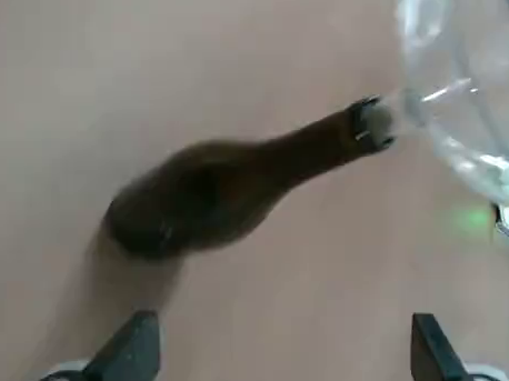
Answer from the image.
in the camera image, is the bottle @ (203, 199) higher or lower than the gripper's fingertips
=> Higher.
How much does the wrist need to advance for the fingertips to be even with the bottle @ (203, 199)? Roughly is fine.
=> 15 cm.
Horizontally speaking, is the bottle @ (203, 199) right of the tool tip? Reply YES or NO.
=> NO.
